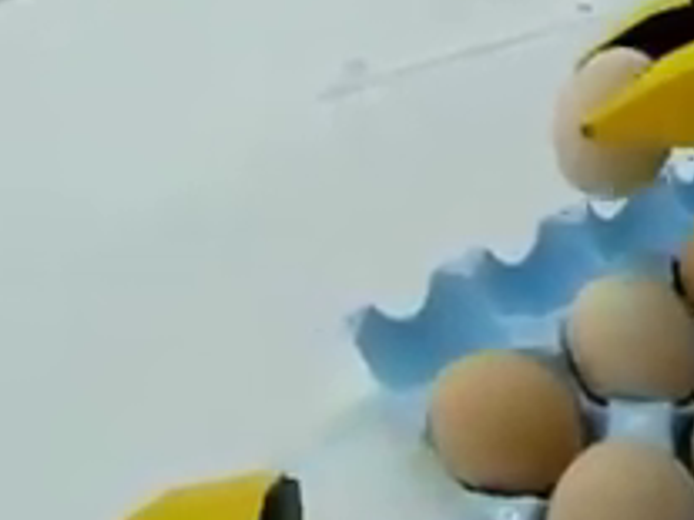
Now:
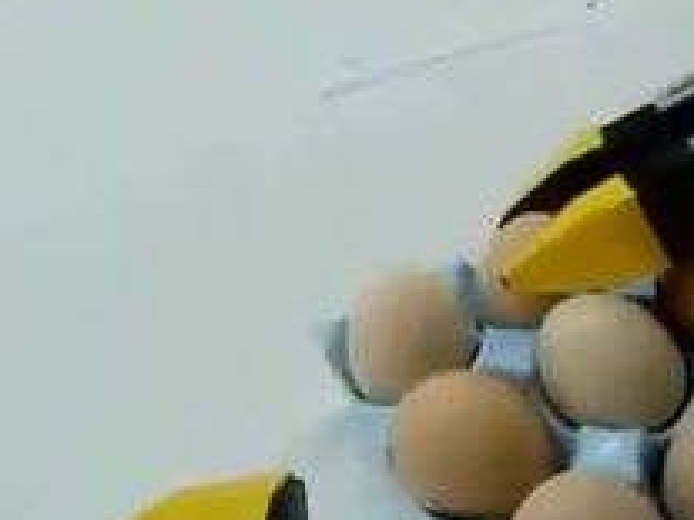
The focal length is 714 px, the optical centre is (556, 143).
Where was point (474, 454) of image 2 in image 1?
[509, 429]
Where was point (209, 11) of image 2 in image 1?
[208, 13]
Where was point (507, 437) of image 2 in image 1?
[541, 412]
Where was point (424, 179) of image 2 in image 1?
[434, 174]
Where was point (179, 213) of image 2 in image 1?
[192, 209]
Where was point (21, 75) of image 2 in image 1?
[21, 77]
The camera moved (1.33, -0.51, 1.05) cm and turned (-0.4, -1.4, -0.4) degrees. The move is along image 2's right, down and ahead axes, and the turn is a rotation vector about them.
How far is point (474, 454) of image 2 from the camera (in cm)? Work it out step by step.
In image 1: (509, 429)
Lens distortion: too large to triangulate
Depth by eye ≈ 16.7 cm
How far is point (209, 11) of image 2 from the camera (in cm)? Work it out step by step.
In image 1: (208, 13)
Lens distortion: too large to triangulate
Depth by eye ≈ 60.1 cm
